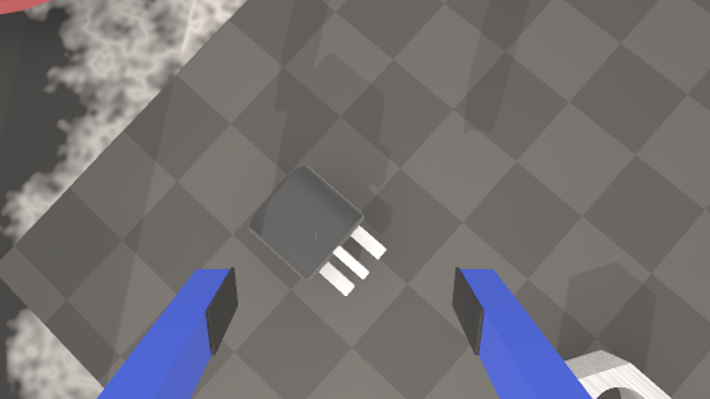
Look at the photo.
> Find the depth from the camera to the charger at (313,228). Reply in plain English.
16 centimeters or so.
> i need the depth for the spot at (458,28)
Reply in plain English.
20 centimeters.
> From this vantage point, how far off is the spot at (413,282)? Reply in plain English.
Maybe 19 centimeters.
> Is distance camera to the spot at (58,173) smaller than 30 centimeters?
yes
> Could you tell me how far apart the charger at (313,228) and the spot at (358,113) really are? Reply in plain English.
~7 centimeters
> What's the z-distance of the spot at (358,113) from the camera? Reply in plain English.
That's 20 centimeters.
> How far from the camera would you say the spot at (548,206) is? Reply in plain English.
Depth: 19 centimeters.
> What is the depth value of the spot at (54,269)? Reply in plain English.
It's about 19 centimeters away.
